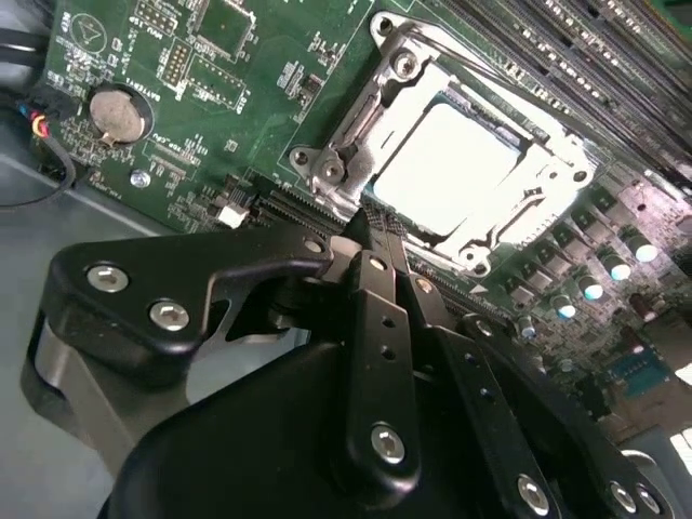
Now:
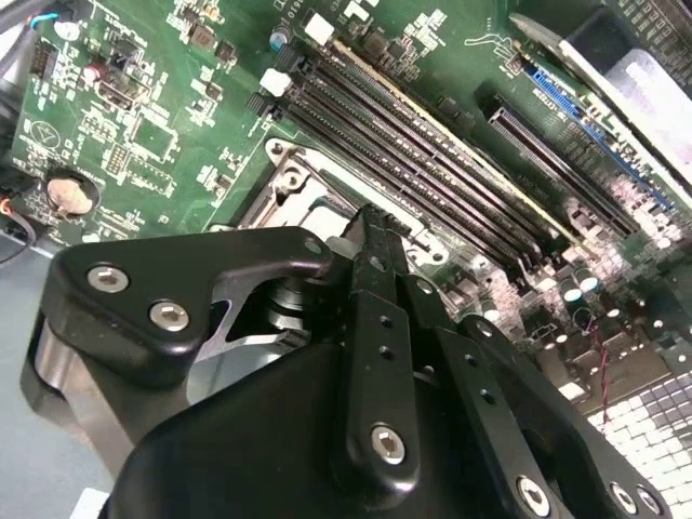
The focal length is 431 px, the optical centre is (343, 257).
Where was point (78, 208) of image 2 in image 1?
[127, 133]
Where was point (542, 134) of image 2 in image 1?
out of view
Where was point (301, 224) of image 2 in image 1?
[412, 132]
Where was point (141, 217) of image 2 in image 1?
[203, 145]
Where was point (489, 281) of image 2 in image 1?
[641, 208]
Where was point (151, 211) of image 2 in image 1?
[217, 135]
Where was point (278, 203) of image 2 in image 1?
[384, 105]
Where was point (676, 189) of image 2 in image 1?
out of view
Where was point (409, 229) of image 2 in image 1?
[546, 137]
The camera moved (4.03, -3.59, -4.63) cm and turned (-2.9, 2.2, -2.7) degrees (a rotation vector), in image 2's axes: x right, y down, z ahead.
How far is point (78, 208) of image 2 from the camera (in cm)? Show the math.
Match in image 1: (127, 133)
Lens distortion: small
With the camera's turn undone = (127, 133) rotated by (2.9, -2.2, 2.7) degrees = (109, 95)
Disparity in y = 95 − 208 = -113 px
Pixels from centre = 95 − 257 = -162 px
Depth = (focal length × move down − pixels from centre × move ahead) / disparity = (431 × (-3.59) − (-162) × (-4.63)) / (-113) = (-1547.29 − 750.06) / (-113) = -2297.35 / (-113) = 20.3 cm
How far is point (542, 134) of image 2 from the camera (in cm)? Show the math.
Match in image 1: out of view, so can't triangulate
Depth by eye ≈ 16.9 cm
